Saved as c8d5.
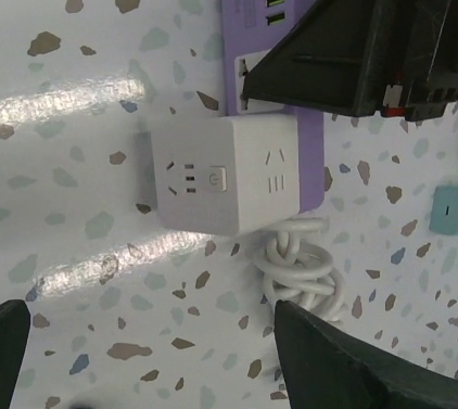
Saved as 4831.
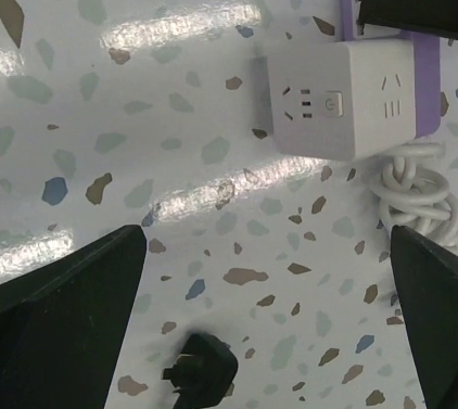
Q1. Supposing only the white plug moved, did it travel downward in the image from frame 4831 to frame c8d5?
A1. yes

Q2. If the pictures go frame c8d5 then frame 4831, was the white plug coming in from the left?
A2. yes

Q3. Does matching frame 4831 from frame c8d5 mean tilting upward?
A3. no

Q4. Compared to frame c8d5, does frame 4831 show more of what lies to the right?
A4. no

